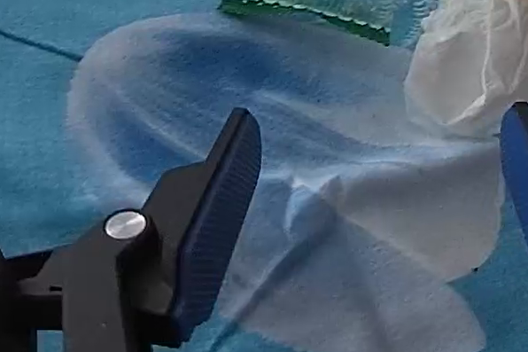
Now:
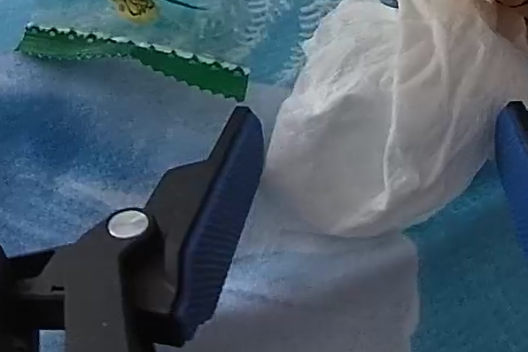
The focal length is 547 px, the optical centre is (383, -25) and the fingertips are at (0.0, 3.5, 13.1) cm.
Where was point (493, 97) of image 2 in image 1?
out of view
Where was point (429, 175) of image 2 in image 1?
[510, 86]
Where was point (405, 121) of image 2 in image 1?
[495, 49]
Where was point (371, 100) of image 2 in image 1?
[474, 36]
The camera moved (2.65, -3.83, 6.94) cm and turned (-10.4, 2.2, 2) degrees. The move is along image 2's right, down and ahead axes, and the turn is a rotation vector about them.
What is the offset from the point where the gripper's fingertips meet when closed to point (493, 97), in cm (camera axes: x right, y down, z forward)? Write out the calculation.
Same point in image 1: out of view, so can't triangulate
Depth ≈ 12.2 cm
Right of the camera = (x − centre x) × depth / focal length = (493 − 383) × 12.2 / 547 = 2.5 cm
Down from the camera = (y − centre y) × depth / focal length = (97 − (-25)) × 12.2 / 547 = 2.7 cm
From the fingertips = (right, down, depth) − fingertips = (2.5, 2.7, 12.2) − (0.0, 3.5, 13.1) = (2.5, -0.8, -0.9) cm
Is that point where the fingertips would close? maybe
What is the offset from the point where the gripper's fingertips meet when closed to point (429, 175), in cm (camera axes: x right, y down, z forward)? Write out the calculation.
Same point in image 1: (510, 86)
Lens distortion: small
Corrected for the turn = (510, 86) rotated by (10.4, -2.2, -2) degrees = (488, -19)
Shift in y = -19 − 175 = -194 px
Pixels from centre = -19 − (-25) = 6 px
Depth = (focal length × move down − pixels from centre × move ahead) / shift = (547 × (-3.83) − 6 × 6.94) / (-194) = (-2095.01 − 41.64) / (-194) = -2136.65 / (-194) = 11.0 cm
Right of the camera ≈ 1.0 cm
Down from the camera ≈ 4.2 cm
From the fingertips = (right, down, depth) − fingertips = (1.0, 4.2, 11.0) − (0.0, 3.5, 13.1) = (1.0, 0.7, -2.1) cm
Is that point where the fingertips would close? yes
